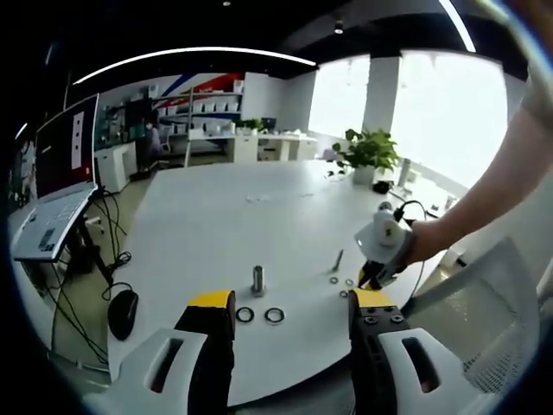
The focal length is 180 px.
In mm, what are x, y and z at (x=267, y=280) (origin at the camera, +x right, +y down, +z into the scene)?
(-44, 146, 363)

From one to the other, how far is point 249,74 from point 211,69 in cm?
124.0

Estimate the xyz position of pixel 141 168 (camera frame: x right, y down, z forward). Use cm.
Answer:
(-329.2, -95.0, 304.4)

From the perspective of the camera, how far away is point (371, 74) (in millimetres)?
2212

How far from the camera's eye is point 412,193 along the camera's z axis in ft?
3.522

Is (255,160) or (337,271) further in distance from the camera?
(255,160)

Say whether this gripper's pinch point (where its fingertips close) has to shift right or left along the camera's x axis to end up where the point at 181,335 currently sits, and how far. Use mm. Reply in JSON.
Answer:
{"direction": "left", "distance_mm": 42}

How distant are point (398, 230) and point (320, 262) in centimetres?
24.4

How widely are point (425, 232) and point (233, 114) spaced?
5860 mm

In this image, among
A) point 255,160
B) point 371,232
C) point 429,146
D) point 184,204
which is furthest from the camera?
point 255,160

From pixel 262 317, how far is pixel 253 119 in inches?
146.03

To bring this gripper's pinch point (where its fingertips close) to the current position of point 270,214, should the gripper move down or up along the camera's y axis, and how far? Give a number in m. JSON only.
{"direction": "up", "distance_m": 0.037}

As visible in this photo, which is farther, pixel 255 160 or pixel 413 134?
pixel 255 160

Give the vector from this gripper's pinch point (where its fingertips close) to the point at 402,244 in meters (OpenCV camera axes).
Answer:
(0.167, -0.002, 0.102)

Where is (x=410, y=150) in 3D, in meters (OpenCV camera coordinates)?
(1.732, -0.858, 2.077)

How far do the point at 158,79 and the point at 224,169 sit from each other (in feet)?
18.722

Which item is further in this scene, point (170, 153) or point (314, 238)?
point (170, 153)

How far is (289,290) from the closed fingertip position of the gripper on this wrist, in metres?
0.248

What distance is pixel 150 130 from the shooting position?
2.930m

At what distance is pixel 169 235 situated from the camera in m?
0.441

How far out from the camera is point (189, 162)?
13.046 feet

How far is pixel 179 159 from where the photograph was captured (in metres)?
3.974

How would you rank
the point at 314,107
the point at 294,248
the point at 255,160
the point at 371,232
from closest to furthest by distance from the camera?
the point at 371,232 → the point at 294,248 → the point at 255,160 → the point at 314,107

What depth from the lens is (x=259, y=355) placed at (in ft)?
0.712

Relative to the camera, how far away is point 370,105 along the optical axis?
96.52 inches

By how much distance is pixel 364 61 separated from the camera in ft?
7.939

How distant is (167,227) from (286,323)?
0.437 m
